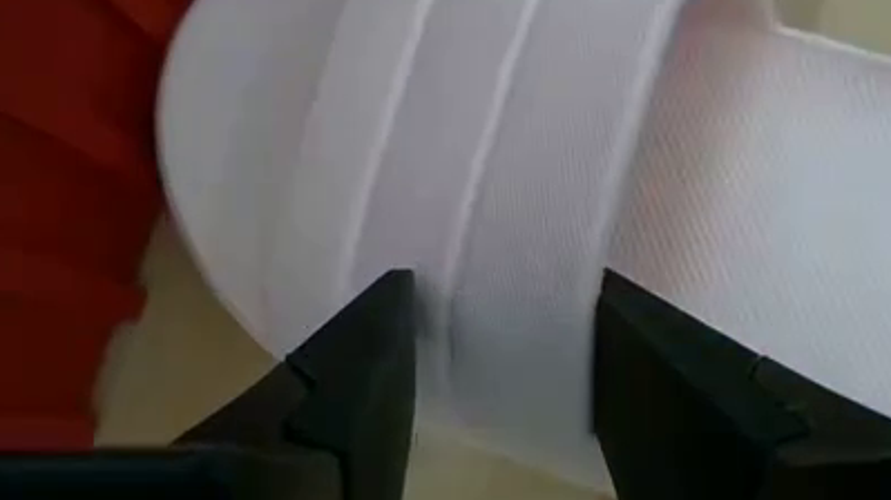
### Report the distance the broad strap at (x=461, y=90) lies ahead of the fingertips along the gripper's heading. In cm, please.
1.1

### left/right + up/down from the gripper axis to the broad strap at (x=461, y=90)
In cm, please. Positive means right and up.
(-0.4, 2.8)

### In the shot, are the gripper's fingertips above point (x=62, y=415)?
yep

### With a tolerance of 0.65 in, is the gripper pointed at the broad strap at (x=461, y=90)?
nope

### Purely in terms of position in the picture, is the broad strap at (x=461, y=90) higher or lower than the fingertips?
higher

